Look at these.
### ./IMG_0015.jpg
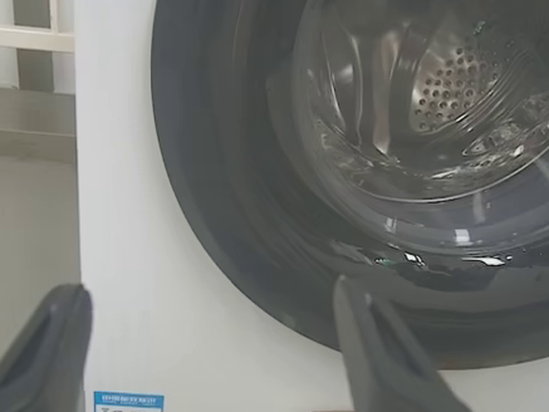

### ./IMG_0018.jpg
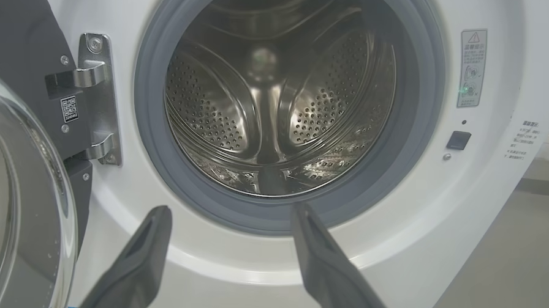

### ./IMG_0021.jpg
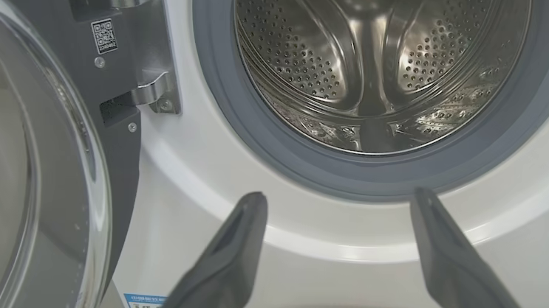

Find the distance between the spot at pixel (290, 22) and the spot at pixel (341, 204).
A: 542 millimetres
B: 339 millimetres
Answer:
B
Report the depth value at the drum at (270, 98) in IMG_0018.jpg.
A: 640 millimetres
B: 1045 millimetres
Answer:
A
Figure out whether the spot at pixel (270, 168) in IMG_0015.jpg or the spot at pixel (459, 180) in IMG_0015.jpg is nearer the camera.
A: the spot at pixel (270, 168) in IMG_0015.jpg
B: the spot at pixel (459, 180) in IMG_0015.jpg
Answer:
A
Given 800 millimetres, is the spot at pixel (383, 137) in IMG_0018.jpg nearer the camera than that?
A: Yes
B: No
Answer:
A
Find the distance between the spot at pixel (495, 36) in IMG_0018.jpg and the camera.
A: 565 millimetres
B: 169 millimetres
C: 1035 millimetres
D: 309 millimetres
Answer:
D
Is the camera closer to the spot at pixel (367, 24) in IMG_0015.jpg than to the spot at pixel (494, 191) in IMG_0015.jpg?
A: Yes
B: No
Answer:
A
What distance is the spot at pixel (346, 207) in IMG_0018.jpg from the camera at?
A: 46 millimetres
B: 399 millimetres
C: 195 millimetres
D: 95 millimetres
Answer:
B
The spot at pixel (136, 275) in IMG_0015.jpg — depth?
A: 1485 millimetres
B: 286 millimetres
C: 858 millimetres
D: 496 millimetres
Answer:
D
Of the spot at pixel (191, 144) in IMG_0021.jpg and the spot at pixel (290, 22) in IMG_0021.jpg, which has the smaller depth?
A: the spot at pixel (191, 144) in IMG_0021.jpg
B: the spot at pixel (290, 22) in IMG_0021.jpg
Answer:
A
